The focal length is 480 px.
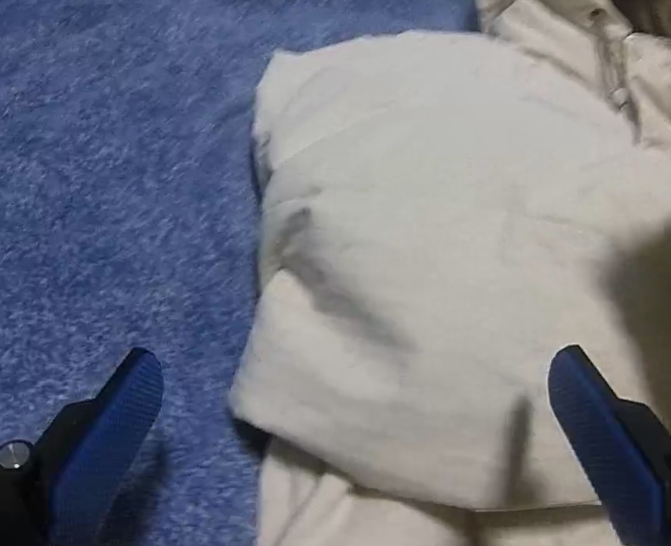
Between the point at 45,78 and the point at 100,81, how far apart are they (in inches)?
1.50

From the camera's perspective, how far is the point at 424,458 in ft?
0.41

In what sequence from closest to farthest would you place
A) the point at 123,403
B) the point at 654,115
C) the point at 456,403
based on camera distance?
the point at 123,403, the point at 456,403, the point at 654,115

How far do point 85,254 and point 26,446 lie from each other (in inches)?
4.99

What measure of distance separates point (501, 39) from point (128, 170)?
0.952 feet

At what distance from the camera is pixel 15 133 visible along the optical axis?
8.14 inches

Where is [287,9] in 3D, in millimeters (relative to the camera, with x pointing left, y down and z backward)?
(37, -191, -316)

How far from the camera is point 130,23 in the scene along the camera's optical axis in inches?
10.42

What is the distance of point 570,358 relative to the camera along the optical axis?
4.01 inches

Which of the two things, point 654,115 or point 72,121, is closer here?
point 72,121

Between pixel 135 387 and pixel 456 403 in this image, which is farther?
pixel 456 403

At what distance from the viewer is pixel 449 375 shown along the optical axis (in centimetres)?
13.1

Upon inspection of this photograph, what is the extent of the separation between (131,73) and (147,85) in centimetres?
1.5

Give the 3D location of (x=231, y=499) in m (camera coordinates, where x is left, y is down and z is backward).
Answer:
(0.034, 0.073, -0.142)

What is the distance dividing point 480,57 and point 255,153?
17.7 cm

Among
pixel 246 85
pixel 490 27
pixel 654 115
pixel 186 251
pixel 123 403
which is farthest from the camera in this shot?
pixel 490 27

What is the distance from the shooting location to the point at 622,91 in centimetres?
29.9

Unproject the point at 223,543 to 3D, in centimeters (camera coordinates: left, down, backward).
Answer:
(3.6, 8.5, -13.2)

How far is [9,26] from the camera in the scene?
23.8 centimetres

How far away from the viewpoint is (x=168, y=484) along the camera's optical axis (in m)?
0.14

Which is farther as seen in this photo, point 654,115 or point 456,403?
point 654,115

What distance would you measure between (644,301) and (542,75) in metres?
0.21

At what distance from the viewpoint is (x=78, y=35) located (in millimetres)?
252
